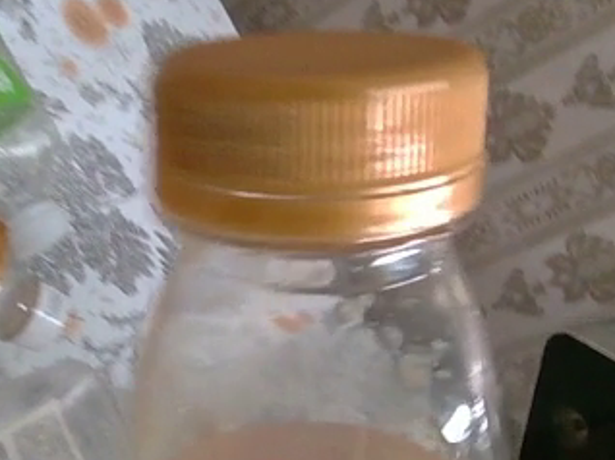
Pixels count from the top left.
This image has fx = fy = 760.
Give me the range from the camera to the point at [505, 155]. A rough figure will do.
About 0.70 meters.
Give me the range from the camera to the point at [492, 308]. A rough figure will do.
About 0.74 meters.
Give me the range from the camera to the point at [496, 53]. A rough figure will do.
About 0.69 meters.
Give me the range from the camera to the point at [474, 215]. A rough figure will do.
About 0.72 meters.
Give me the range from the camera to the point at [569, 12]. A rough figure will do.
About 0.66 meters.
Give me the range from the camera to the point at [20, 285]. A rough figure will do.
About 0.32 meters.
